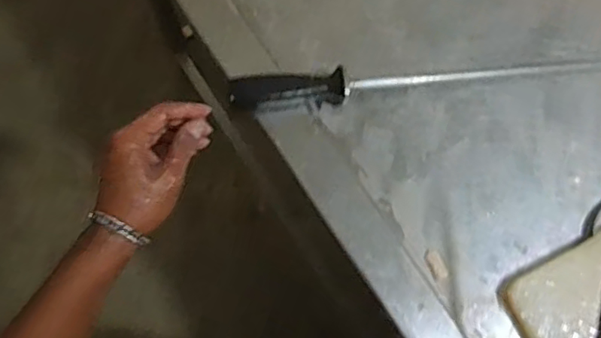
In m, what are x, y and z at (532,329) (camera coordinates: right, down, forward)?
(0.219, 0.151, 0.566)

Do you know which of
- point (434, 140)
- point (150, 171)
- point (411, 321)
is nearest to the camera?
point (150, 171)

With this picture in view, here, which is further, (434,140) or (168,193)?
(434,140)

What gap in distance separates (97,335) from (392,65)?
0.961 meters

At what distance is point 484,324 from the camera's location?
579 millimetres

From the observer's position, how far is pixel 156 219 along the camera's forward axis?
0.492 metres

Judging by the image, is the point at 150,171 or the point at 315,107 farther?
the point at 315,107

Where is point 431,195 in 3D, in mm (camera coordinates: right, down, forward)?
(134, 27, 608)

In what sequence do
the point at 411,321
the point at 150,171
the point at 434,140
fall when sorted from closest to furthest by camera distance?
the point at 150,171
the point at 411,321
the point at 434,140

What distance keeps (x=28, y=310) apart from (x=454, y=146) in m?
0.419

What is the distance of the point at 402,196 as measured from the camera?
605 millimetres

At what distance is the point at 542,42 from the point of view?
644 millimetres

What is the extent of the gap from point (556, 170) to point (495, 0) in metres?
0.198

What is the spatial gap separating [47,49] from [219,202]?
55.2cm

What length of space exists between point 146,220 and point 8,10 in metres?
1.232

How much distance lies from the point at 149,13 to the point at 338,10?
2.719 feet

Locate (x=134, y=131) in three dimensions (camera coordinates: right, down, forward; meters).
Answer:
(-0.136, -0.031, 0.492)

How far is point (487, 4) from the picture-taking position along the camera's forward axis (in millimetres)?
650

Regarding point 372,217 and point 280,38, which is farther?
point 280,38

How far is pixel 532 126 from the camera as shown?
2.042 ft

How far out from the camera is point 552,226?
0.602 meters

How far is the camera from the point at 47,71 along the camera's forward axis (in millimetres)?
1422

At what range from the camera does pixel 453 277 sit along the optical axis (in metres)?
0.586
